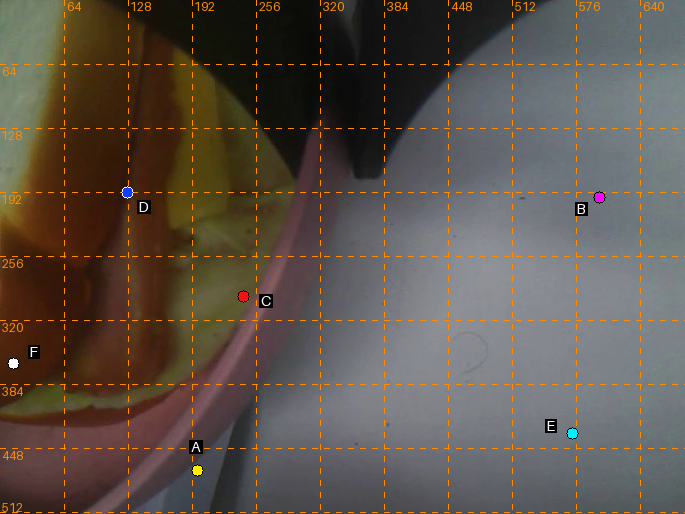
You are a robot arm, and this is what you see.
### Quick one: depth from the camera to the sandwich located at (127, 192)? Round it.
4 inches

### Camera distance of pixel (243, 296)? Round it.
5 inches

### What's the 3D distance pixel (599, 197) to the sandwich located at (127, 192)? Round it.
6 inches

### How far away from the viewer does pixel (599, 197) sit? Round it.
7 inches

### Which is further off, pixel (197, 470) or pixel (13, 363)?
pixel (197, 470)

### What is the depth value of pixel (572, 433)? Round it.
7 inches

